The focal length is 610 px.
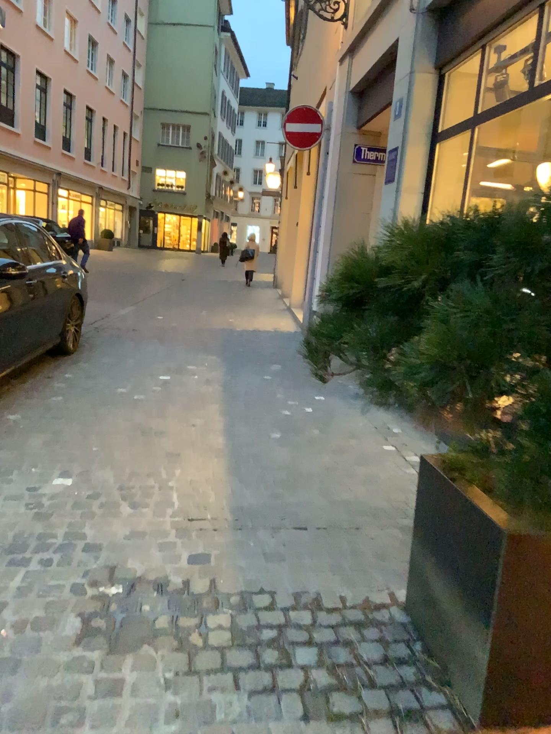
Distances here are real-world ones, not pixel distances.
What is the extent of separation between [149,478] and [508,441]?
2.31 metres

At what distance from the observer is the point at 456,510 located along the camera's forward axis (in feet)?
5.88

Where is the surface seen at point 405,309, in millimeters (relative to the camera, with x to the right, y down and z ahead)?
(357, -135, 1669)

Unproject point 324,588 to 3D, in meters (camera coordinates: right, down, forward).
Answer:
(0.19, 0.87, 2.32)

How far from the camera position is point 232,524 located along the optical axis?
279cm

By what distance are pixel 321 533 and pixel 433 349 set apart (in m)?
1.58

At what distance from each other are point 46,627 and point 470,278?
5.60ft

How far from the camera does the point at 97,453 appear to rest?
11.8ft

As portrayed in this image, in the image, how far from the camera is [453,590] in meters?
1.81

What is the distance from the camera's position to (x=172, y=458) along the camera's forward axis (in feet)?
11.8

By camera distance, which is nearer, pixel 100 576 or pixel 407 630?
pixel 407 630

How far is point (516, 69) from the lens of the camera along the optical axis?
380cm

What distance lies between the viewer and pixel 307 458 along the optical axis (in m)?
3.73

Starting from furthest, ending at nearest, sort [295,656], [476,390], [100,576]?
[100,576]
[295,656]
[476,390]

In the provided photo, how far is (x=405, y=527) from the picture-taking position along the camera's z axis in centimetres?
283

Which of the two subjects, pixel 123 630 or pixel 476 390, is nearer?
pixel 476 390

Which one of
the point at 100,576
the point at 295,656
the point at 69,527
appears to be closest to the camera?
the point at 295,656

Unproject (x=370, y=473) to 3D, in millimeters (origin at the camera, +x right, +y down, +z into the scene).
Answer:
(555, 662, 3527)

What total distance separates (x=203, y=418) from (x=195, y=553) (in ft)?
6.39

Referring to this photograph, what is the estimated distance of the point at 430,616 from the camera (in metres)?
2.01

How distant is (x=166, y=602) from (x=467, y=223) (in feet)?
5.31

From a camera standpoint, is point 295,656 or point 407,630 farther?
point 407,630

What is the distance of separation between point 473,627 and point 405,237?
43.5 inches
